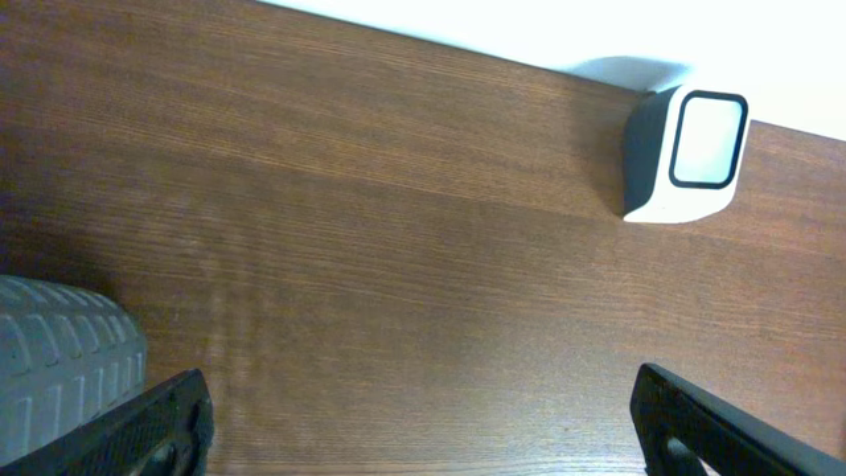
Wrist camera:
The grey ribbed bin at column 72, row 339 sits 23.6 cm from the gripper's fingertips.
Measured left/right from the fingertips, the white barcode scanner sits 23.7 cm to the right.
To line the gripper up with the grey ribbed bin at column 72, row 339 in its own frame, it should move 19.2 cm to the left and 7.9 cm down.
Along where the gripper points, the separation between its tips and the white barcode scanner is 31.9 cm.
